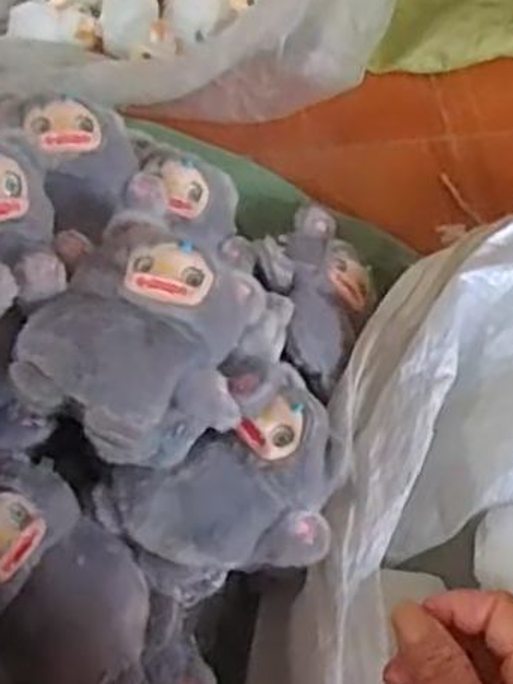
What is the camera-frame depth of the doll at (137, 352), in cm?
62.8
